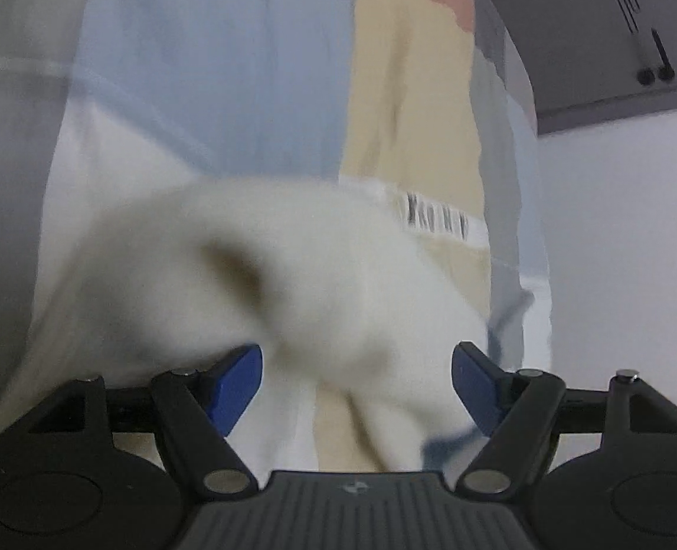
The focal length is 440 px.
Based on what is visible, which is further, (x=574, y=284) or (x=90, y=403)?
(x=574, y=284)

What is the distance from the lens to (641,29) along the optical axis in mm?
921

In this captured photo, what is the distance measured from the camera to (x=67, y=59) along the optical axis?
121 millimetres

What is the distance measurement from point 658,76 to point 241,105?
129.1 centimetres

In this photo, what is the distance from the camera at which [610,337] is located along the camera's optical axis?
972 mm

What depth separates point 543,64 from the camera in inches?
44.64

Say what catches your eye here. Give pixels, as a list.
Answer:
- barcode label (436, 223)

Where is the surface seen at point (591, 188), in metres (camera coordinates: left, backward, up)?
(-0.697, -1.039, 0.227)

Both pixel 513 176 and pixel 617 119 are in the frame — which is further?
pixel 617 119

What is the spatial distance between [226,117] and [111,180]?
70 millimetres

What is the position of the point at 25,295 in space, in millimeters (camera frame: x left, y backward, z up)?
(100, -113, -9)

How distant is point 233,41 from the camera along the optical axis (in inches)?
7.43

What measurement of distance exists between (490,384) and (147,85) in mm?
163

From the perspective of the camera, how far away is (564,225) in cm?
108.5

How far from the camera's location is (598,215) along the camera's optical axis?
1.02m

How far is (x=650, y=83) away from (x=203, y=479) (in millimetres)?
1379

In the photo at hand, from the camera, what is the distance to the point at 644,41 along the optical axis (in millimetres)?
918

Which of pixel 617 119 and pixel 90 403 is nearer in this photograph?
pixel 90 403
